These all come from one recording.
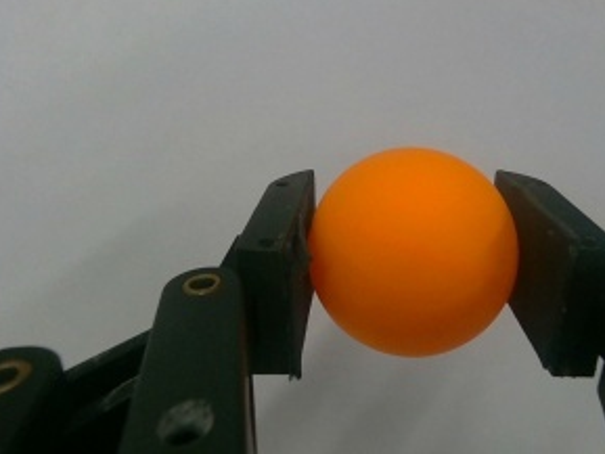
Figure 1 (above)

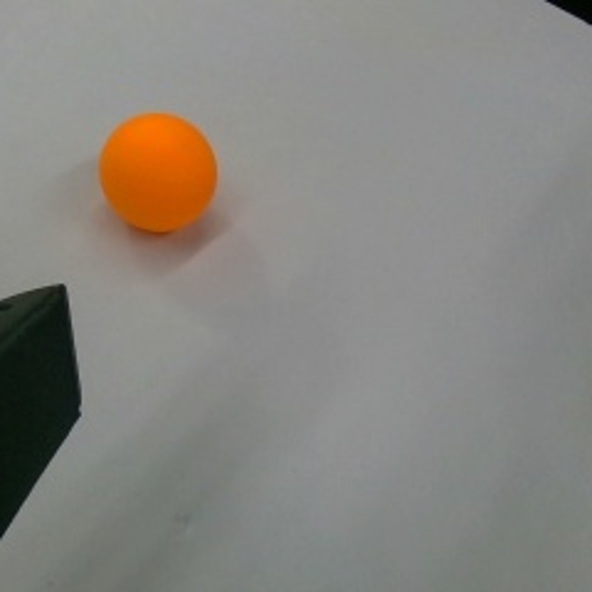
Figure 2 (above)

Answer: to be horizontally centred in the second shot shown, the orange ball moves right.
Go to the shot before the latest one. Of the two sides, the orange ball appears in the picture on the right.
